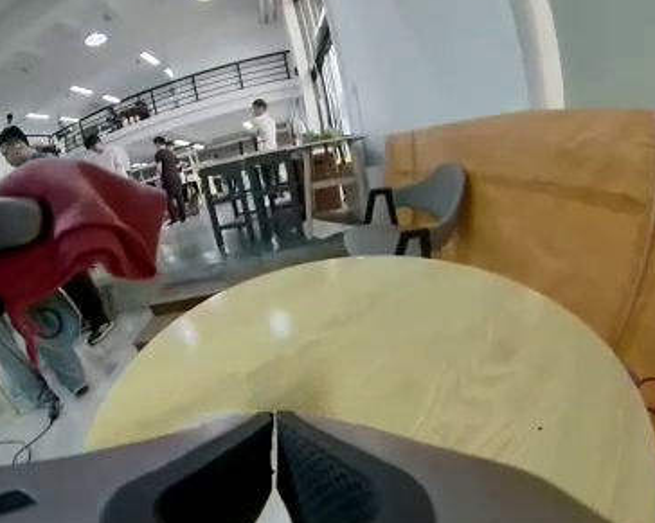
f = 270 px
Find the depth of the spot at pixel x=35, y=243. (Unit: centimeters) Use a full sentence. The distance from the camera to the spot at pixel x=35, y=243 is 9.3cm.
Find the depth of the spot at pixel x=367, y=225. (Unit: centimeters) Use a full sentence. The distance from the camera to the spot at pixel x=367, y=225 is 155.6cm.
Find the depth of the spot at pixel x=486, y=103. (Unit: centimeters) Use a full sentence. The distance from the camera to the spot at pixel x=486, y=103 is 95.3cm.
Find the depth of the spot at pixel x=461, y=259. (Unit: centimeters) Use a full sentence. The distance from the camera to the spot at pixel x=461, y=259 is 125.3cm.
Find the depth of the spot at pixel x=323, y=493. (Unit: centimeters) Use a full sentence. The distance from the camera to the spot at pixel x=323, y=493 is 6.9cm.
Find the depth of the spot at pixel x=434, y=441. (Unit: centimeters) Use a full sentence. The distance from the camera to the spot at pixel x=434, y=441 is 18.8cm.
